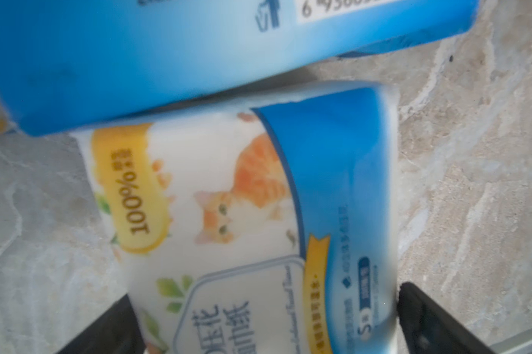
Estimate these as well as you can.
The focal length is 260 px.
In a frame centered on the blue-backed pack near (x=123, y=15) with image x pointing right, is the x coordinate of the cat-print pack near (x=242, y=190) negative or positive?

positive

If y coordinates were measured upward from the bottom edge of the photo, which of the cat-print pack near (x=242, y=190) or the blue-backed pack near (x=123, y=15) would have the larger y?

the blue-backed pack

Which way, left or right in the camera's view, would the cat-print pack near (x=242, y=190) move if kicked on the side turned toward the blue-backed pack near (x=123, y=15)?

right

